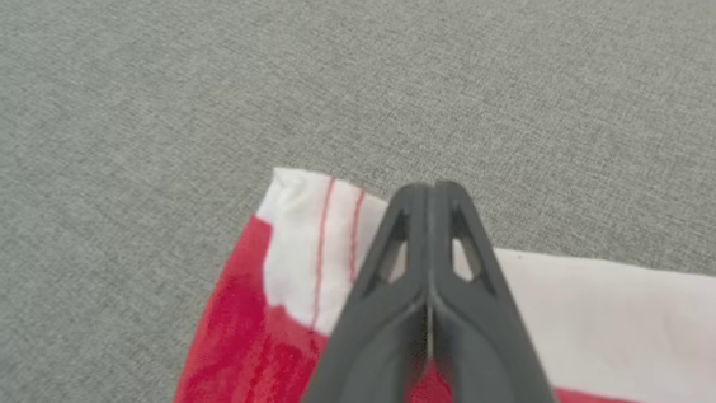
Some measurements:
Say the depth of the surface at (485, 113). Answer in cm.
20.5 centimetres.
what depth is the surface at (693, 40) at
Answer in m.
0.227 metres.
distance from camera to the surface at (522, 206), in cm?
17.8 centimetres.
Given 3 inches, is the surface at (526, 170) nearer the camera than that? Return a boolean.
False
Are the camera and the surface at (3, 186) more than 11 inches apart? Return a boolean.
False
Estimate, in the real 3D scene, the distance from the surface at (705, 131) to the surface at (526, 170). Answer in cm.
6.4 centimetres.
